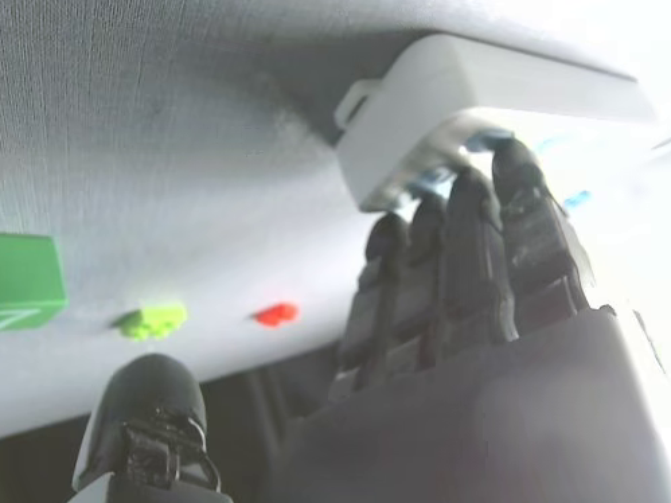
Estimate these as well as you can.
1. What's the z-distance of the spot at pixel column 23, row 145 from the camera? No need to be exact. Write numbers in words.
six inches
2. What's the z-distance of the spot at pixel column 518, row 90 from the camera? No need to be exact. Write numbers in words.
six inches
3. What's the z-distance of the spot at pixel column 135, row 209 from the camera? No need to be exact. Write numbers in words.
eight inches
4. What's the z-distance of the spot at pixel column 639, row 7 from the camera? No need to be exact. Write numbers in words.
seven inches
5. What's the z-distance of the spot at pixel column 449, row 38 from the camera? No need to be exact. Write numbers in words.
six inches
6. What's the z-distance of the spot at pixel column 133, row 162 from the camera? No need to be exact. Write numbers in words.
seven inches
